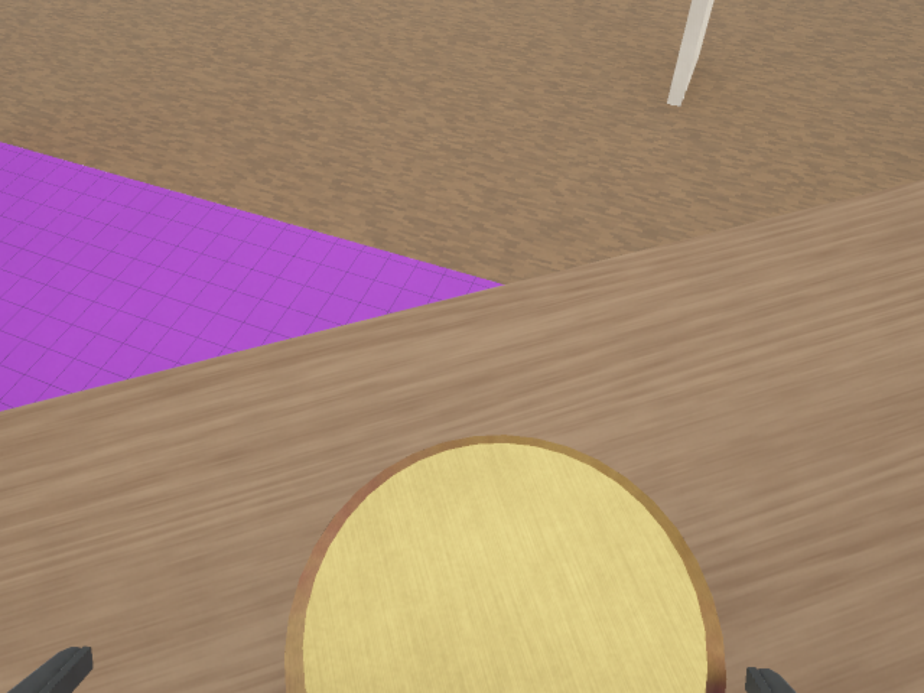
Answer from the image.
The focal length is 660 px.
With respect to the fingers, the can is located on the right.
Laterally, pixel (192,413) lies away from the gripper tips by 105 millimeters to the left.
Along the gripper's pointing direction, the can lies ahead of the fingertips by 7 millimeters.
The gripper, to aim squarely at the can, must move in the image up.
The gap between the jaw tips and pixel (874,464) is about 208 millimeters.
